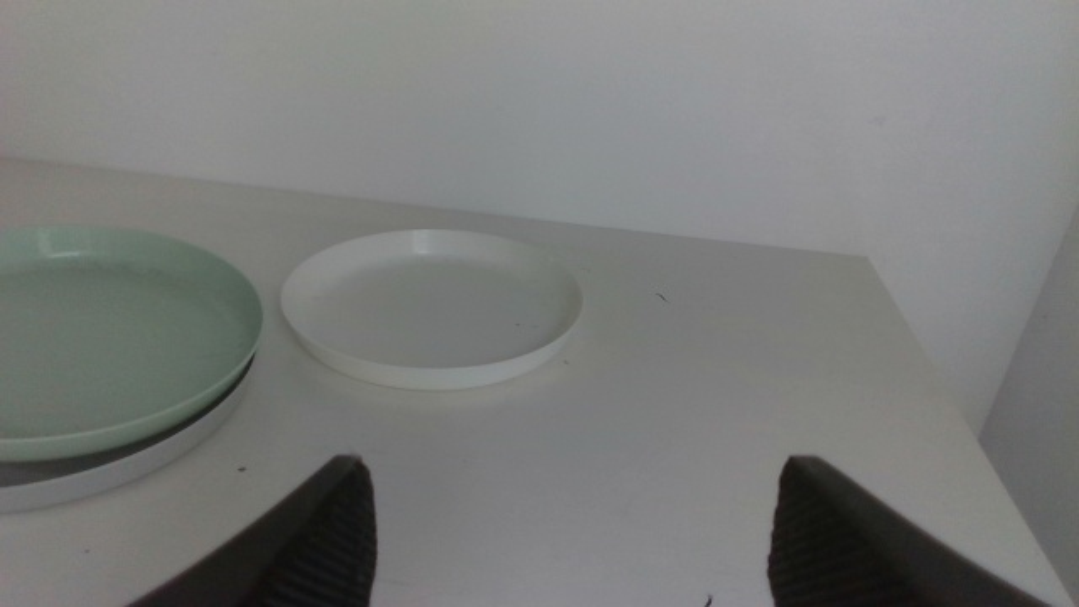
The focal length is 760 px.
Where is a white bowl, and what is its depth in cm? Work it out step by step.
Location: (430, 307)
Edge pixels: (282, 310), (582, 310)
Apparent size = 582 − 282 = 300 px
Real size ≈ 18.3 cm
Distance from the camera = focal length × real size / apparent size = 760 × 18.3 / 300 = 46.4 cm
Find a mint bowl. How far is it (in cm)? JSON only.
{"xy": [101, 329], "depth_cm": 44.1}
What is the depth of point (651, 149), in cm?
61.4
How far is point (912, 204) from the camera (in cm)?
61.5
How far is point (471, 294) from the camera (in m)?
0.515
